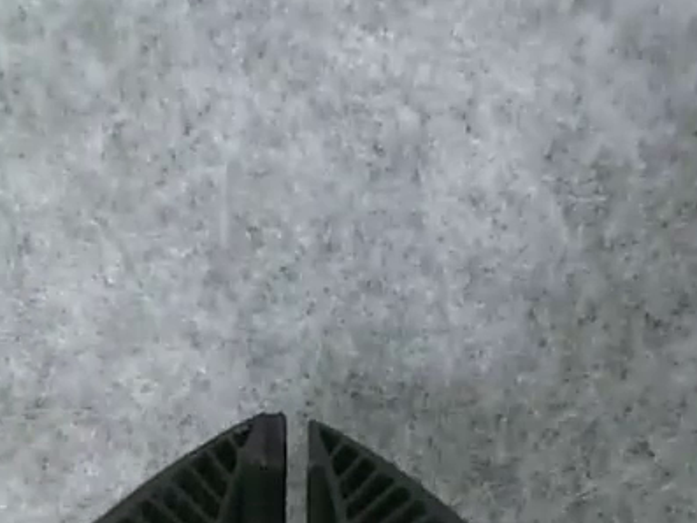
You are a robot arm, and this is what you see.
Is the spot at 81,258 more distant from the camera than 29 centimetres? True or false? False
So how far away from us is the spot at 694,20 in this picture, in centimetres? Close to 15.2 centimetres.
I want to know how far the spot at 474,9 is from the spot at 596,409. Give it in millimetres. About 77 millimetres.
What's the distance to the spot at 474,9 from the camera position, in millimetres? 151 millimetres or so.
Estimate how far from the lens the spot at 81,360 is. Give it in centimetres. Around 13.8 centimetres.
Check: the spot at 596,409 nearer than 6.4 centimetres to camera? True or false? False
